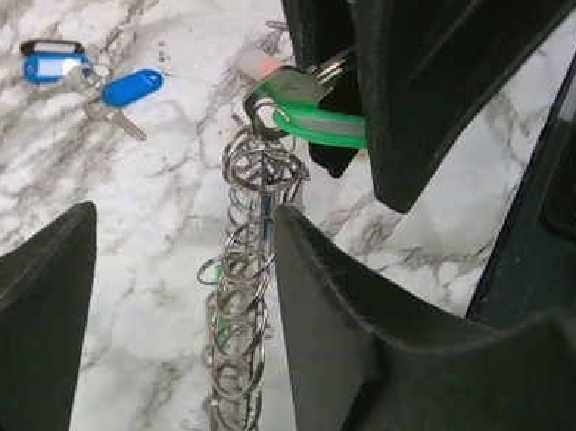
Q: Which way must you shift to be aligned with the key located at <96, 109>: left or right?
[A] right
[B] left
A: B
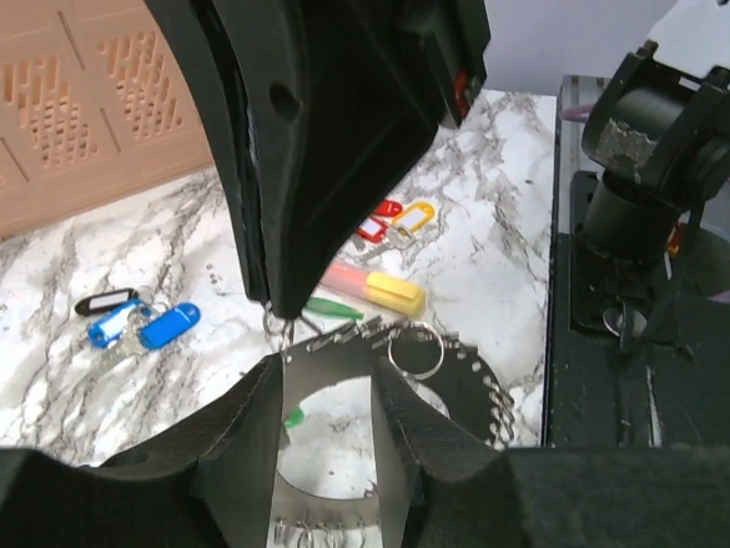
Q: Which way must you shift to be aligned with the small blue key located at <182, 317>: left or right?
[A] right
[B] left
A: B
